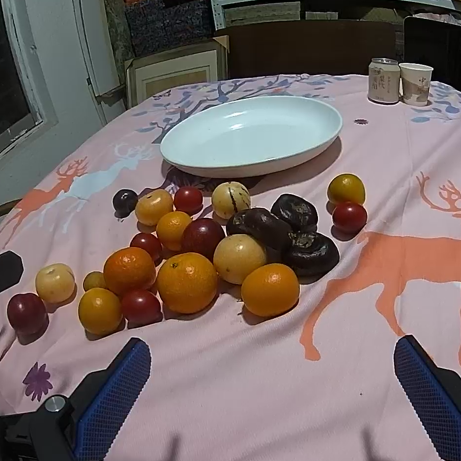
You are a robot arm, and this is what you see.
If a ripple spread out evenly in all directions from the camera, which object would it pass second, the orange near (186, 277) or the paper cup? Answer: the paper cup
To set a cup at the far left of the pair in the image, next to which object should it go, the orange near (186, 277) or the paper cup? Answer: the orange
A curtain is lowered over the photo from its top edge. Which of the paper cup or the orange near (186, 277) gets covered first? Answer: the paper cup
Moving sideways, through which edge could the paper cup leave the frame after the shorter trip: left or right? Answer: right
If the paper cup and the orange near (186, 277) swapped places, would the paper cup end up closer to the camera than it is now? Answer: yes
